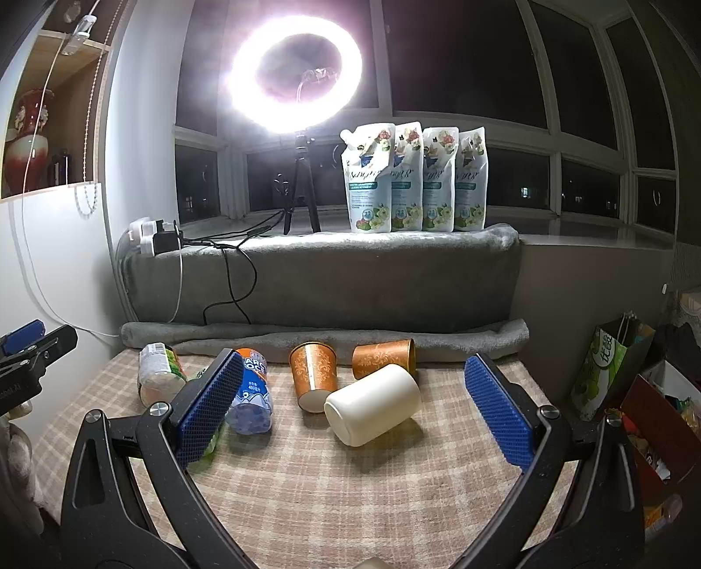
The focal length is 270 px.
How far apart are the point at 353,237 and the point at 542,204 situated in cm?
120.1

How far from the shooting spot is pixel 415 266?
0.418 metres

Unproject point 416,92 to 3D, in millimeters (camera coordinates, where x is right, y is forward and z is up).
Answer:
(284, 966, 815)

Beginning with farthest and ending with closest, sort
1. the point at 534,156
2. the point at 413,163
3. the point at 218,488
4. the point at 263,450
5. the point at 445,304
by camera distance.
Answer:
the point at 534,156
the point at 413,163
the point at 445,304
the point at 263,450
the point at 218,488

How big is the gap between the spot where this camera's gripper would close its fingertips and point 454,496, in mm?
213

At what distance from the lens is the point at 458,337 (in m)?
0.399

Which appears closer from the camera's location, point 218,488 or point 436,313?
point 218,488

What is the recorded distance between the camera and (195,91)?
754 millimetres

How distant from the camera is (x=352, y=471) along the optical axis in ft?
0.769

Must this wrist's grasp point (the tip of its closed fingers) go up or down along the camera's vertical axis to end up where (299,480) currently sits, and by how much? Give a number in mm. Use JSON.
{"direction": "down", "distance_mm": 178}

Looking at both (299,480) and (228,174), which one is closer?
(299,480)

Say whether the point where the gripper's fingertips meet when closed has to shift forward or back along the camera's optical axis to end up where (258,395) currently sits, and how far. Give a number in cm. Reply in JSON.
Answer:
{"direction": "forward", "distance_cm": 15.2}

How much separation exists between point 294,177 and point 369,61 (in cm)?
91.2

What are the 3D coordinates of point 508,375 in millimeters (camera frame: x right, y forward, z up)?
(242, 348, -153)

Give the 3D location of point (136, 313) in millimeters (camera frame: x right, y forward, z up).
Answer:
(-513, 486, -87)

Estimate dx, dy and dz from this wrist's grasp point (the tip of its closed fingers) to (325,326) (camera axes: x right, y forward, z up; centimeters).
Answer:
(-4.6, 33.0, -5.0)

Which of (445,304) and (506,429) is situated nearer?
(506,429)

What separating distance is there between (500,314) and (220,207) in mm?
1156

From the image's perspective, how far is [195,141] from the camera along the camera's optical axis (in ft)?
2.587

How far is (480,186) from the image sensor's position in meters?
0.479

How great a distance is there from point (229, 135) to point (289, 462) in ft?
4.110

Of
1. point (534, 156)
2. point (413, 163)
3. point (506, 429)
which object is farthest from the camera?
point (534, 156)

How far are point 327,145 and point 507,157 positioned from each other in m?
0.842

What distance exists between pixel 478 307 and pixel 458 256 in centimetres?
10.3

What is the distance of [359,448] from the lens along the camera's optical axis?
0.265m

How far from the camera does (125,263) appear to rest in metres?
0.449

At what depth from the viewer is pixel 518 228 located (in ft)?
3.594
